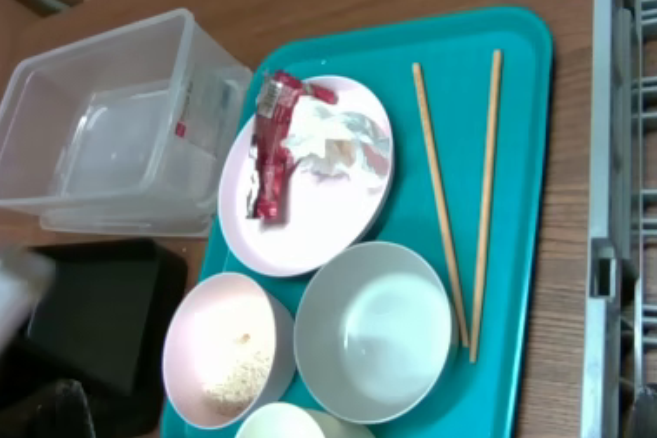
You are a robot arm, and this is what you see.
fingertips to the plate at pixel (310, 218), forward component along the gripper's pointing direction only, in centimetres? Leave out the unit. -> 37.0
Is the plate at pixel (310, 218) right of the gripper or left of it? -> left
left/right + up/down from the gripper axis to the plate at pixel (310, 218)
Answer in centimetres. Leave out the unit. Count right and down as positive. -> [-4.3, 14.2]
